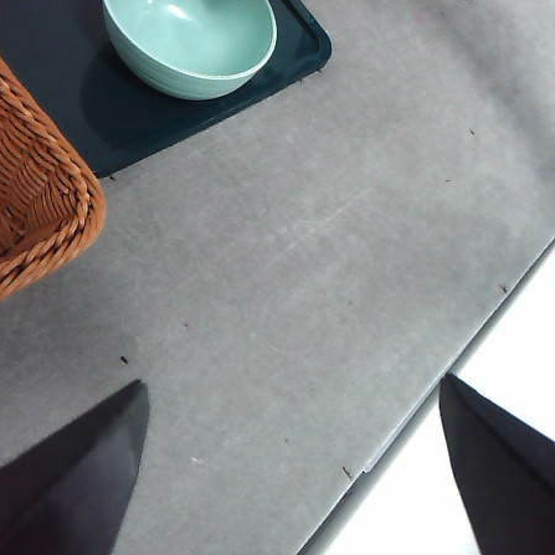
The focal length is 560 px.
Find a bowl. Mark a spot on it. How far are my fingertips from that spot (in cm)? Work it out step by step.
Where the fingertips would meet: at (300, 393), depth: about 12.3 cm
Bowl: at (189, 27), depth: about 44.1 cm
Forward = object depth - fingertip depth = 44.1 - 12.3 = 31.8 cm
Right of the fingertips: about -8.4 cm
Down from the fingertips: about -20.9 cm
Straight-line distance = sqrt(forward^2 + right^2 + down^2) = sqrt(31.8^2 + (-8.4)^2 + (-20.9)^2) = 39.0 cm
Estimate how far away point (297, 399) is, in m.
0.37
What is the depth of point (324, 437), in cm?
37.0
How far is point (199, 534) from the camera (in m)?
0.32
